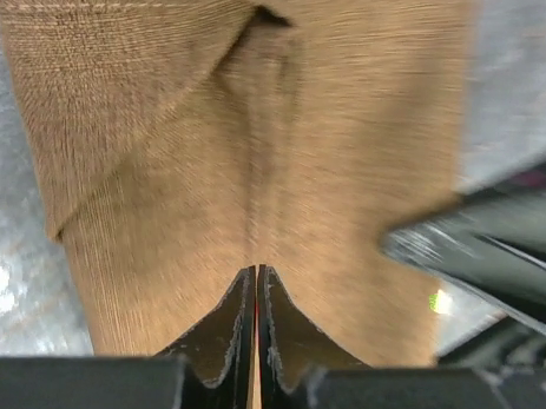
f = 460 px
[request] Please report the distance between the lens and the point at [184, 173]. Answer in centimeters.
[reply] 16.7
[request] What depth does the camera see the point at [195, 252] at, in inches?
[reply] 7.1
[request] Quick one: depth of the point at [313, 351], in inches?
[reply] 3.2
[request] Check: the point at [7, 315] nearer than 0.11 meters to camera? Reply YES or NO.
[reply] NO.
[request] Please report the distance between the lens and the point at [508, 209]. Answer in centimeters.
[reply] 16.5
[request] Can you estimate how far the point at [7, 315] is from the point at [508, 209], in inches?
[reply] 7.1
